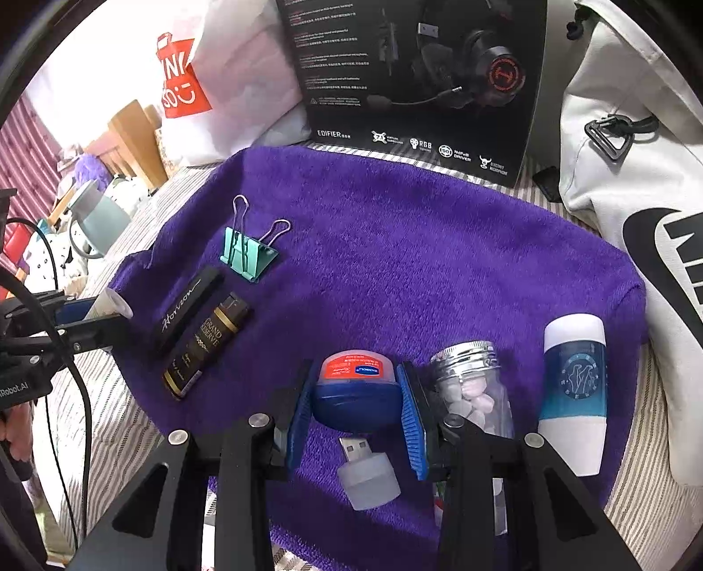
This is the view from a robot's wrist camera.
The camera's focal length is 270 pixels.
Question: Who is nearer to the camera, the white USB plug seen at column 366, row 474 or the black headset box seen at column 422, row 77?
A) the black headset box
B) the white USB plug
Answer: B) the white USB plug

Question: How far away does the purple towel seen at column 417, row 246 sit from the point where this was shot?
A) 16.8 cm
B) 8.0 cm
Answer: A) 16.8 cm

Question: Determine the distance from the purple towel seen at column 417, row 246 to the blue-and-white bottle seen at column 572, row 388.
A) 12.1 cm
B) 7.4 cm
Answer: A) 12.1 cm

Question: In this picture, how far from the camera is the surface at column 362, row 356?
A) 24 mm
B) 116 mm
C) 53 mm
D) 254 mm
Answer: B) 116 mm

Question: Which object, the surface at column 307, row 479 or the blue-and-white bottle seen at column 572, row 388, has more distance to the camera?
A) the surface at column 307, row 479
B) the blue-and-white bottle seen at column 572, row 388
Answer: A) the surface at column 307, row 479

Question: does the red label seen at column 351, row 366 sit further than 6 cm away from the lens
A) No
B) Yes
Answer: B) Yes

